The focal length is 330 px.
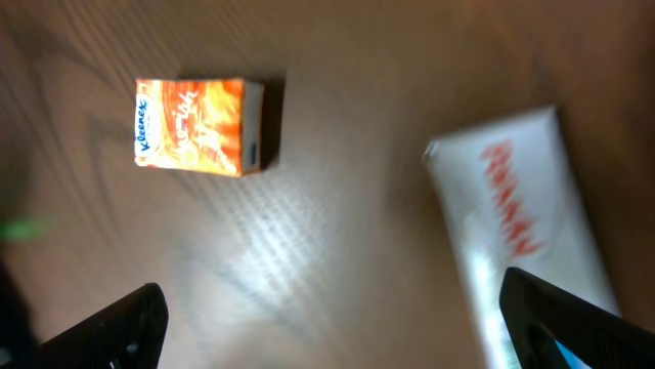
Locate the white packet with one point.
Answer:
(517, 219)

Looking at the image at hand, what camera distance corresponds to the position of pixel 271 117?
19.9cm

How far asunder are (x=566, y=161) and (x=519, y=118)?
1.16 inches

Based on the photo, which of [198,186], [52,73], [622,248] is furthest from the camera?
[52,73]

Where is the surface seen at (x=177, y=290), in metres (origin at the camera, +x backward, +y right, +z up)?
(-0.227, -0.101, -0.074)

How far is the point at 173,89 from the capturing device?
0.598 ft

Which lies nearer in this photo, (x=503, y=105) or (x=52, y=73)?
(x=503, y=105)

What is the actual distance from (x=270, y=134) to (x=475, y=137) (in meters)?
0.113

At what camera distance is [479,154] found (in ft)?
0.524

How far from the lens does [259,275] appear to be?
0.208m

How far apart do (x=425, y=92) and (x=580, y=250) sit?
0.107 meters

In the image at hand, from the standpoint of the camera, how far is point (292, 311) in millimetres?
203

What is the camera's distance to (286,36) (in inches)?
7.61

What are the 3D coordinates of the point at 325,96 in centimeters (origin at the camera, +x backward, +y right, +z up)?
(-18.9, 0.1, 4.9)

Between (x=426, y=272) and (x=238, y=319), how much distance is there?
122 mm

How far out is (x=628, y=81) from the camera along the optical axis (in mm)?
148

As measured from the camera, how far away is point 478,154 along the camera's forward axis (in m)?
0.160
